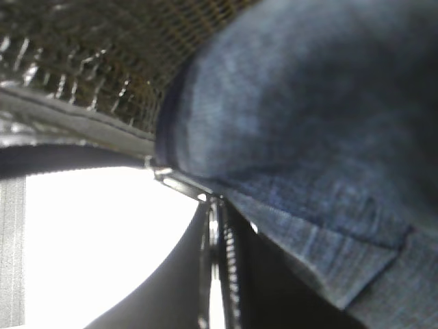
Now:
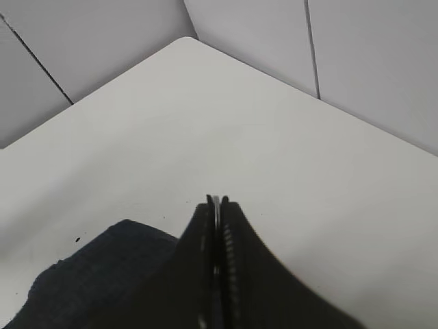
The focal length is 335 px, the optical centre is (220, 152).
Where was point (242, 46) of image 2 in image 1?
out of view
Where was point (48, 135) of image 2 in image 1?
out of view
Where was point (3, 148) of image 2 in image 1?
out of view
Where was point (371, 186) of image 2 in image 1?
out of view
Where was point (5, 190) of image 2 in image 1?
out of view
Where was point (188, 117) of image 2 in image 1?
out of view
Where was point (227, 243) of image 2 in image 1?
on the gripper
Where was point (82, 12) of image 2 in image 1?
out of view
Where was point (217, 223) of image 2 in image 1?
on the gripper
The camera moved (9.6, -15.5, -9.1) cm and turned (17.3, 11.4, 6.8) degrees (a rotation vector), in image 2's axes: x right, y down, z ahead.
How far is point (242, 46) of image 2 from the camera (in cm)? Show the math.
Match in image 1: out of view, so can't triangulate
Depth: about 58.3 cm
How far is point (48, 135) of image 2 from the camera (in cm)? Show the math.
Match in image 1: out of view, so can't triangulate
Depth: about 64.7 cm
